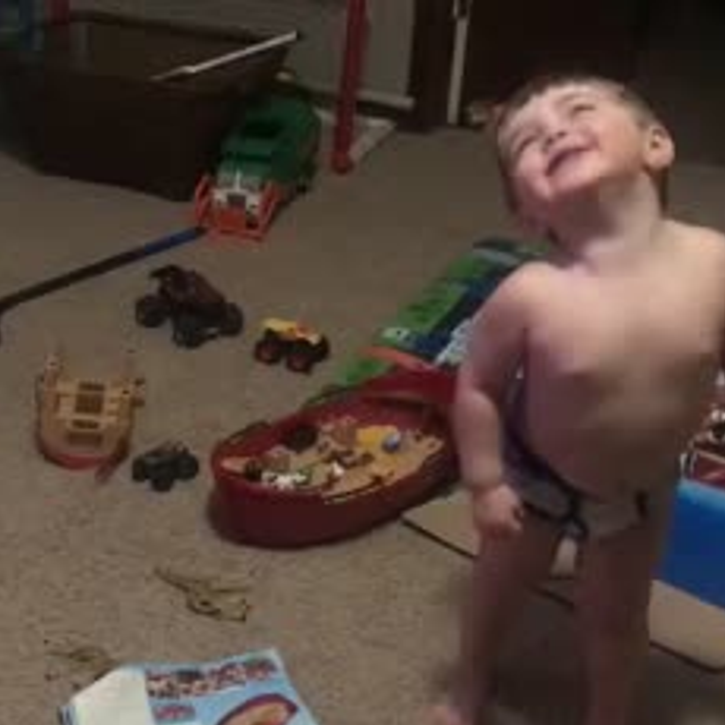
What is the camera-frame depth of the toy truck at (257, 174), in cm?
281.6
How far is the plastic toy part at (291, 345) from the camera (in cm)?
226.0
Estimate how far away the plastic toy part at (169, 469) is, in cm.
198.8
